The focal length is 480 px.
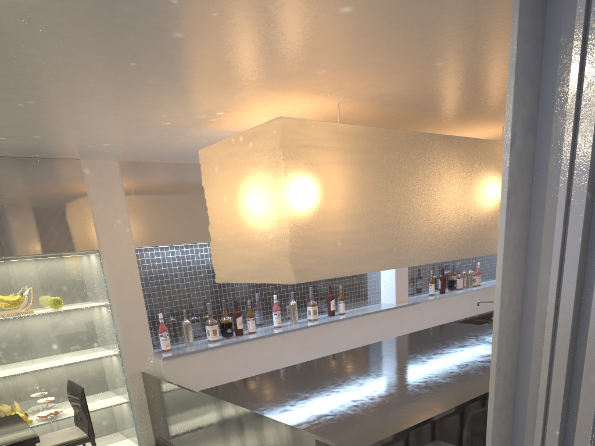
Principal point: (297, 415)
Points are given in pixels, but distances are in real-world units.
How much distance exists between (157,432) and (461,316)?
244cm

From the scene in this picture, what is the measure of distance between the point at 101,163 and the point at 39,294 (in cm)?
58

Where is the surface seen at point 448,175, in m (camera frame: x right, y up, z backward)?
(0.53, 0.85, -1.69)

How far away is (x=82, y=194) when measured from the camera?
1.88 m

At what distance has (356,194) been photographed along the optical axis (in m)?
1.44

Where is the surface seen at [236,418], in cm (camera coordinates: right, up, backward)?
(-20, -1, -160)

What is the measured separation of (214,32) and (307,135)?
0.47 metres

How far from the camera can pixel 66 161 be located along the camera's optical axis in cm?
182

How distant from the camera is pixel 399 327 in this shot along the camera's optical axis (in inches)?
124

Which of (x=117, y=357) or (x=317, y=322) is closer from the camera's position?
(x=117, y=357)

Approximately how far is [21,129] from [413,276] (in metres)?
2.64

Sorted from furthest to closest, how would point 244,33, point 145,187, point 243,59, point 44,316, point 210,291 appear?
point 210,291
point 145,187
point 44,316
point 243,59
point 244,33

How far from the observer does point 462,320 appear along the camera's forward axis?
2.70m

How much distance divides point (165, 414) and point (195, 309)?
24.9 inches

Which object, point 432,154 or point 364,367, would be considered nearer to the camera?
point 432,154

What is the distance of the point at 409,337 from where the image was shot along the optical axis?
2.39 m

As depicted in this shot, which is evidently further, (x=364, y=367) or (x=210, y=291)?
(x=210, y=291)

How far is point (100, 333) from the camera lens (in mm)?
2033

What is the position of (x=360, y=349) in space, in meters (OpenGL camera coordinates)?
(0.29, 0.30, -2.20)

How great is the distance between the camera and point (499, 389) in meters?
0.78

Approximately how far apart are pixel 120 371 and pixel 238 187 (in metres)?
1.04

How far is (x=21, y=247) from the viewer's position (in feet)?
5.86

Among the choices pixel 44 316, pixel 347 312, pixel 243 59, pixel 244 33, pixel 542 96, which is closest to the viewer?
pixel 542 96
